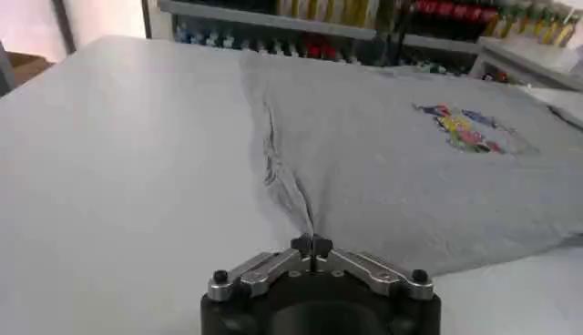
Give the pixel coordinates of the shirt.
[409, 183]
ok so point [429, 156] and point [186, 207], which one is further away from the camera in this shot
point [429, 156]
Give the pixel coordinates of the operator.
Can't see any operator.
